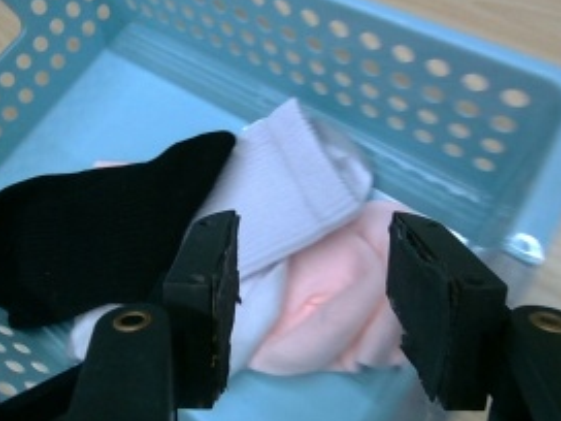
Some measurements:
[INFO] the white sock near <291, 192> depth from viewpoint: 21 centimetres
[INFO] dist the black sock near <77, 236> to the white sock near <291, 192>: 11 centimetres
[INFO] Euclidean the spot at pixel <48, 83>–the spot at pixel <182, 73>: 9 centimetres
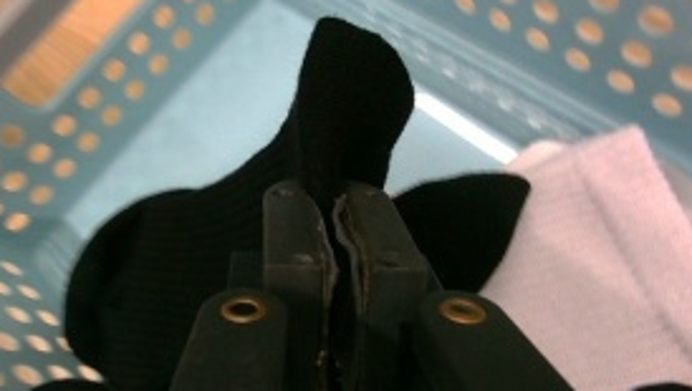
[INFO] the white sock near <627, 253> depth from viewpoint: 17 centimetres
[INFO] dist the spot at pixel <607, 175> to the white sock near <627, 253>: 2 centimetres
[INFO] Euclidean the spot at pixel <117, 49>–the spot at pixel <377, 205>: 15 centimetres
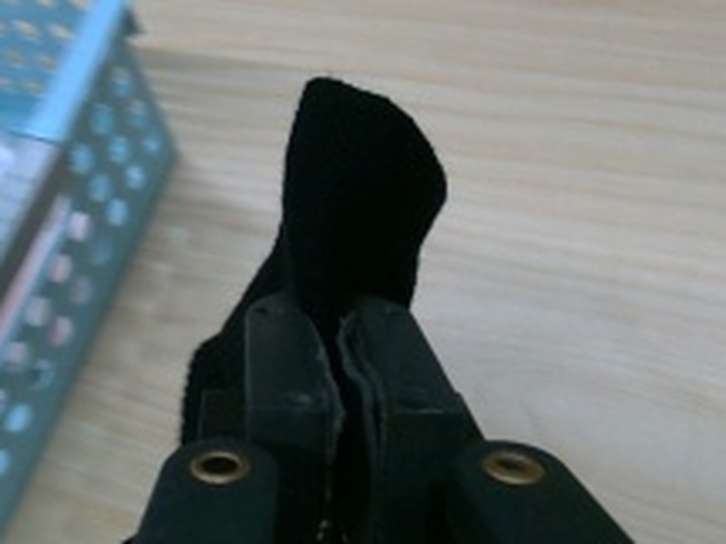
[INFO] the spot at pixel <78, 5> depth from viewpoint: 22 centimetres
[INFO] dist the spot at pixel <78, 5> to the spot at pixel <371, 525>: 20 centimetres
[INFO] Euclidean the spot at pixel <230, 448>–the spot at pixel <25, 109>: 26 centimetres
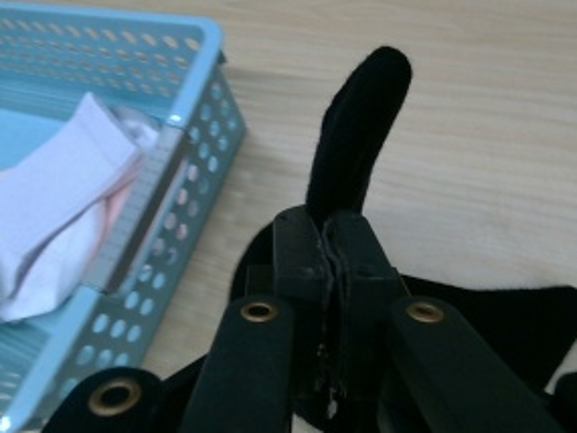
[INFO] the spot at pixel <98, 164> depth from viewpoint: 28 centimetres
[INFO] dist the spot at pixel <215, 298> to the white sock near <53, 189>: 13 centimetres
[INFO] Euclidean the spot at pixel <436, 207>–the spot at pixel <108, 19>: 21 centimetres
